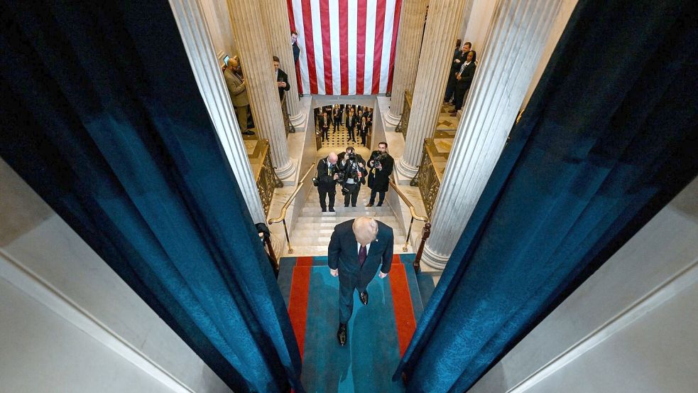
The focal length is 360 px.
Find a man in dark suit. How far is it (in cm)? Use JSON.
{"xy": [357, 261], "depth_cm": 409.3}
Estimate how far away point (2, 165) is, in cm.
179.4
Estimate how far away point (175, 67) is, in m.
1.97
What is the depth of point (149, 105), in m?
1.99
